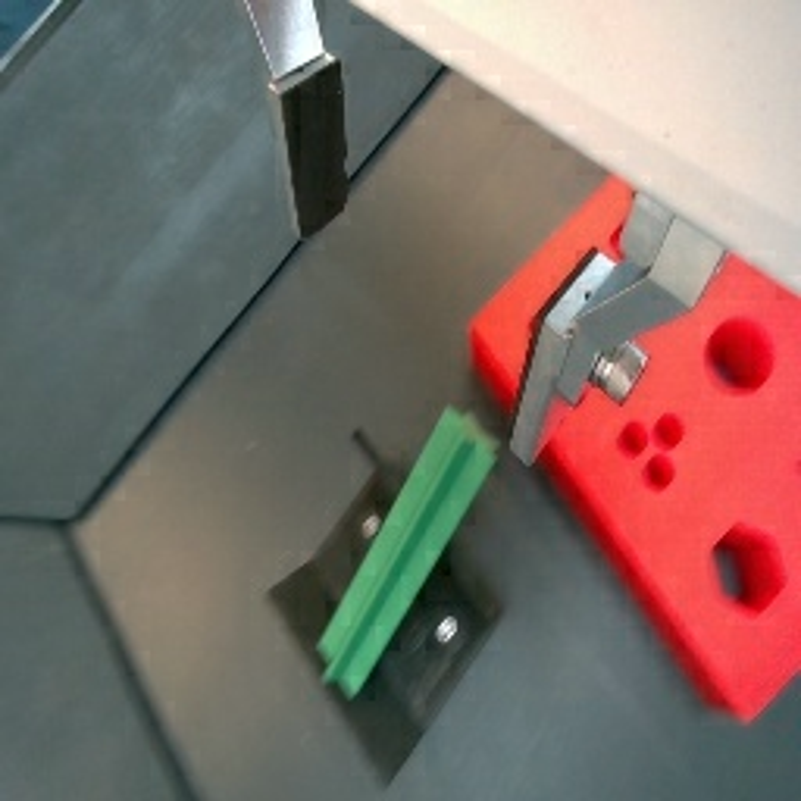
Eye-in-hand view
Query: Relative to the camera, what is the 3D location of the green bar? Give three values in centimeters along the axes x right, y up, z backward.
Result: [3.4, -2.6, -26.3]
